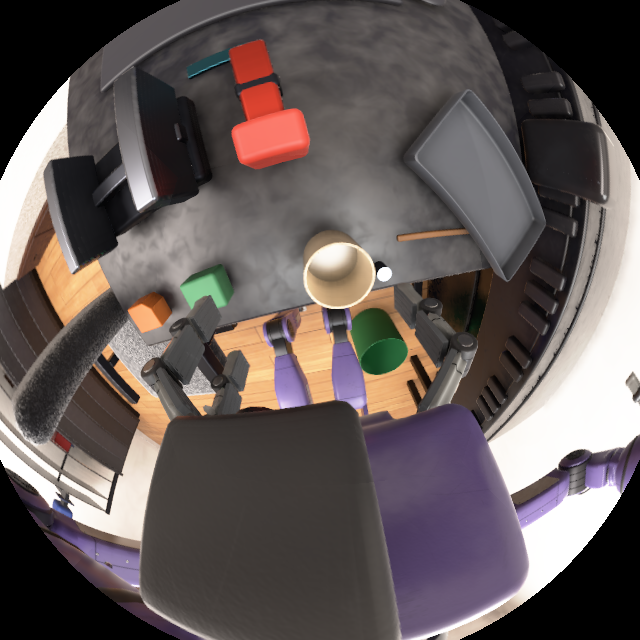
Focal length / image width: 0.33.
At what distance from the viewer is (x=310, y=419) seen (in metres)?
0.023

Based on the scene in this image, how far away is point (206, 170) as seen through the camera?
0.172 meters

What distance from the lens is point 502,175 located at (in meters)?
0.183

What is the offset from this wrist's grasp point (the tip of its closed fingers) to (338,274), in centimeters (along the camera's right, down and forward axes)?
(3.3, -5.9, 13.1)

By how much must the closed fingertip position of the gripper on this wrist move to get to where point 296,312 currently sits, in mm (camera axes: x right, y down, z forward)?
(-93, -28, 738)

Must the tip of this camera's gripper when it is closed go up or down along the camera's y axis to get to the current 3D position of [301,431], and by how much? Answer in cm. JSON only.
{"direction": "down", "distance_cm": 1.6}

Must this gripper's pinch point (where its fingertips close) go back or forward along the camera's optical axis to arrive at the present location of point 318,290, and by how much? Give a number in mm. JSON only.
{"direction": "forward", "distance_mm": 100}

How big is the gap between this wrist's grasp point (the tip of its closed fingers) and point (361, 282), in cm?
11.7

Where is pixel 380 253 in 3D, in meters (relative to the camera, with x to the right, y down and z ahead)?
(0.084, -0.093, 0.275)

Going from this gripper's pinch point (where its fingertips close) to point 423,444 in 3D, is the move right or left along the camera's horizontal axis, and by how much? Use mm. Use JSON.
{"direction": "right", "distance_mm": 28}

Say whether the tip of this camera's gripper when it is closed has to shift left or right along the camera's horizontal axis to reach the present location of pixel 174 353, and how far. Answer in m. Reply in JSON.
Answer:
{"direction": "left", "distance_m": 0.067}

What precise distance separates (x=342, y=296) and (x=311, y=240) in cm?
7.9

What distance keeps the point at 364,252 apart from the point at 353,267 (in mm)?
81

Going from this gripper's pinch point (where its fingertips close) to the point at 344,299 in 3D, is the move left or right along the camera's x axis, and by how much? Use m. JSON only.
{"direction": "right", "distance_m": 0.036}

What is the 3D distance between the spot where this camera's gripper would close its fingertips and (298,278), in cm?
14.6

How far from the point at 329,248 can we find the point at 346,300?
0.075 metres

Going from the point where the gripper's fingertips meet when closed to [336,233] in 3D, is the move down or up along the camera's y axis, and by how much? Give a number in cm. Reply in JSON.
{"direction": "up", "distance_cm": 9.7}

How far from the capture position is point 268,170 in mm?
201

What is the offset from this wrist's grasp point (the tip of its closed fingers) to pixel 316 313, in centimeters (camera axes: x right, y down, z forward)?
(-1.3, -3.5, 109.6)

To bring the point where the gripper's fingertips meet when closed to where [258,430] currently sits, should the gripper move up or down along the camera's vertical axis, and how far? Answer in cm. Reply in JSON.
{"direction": "down", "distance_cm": 1.7}
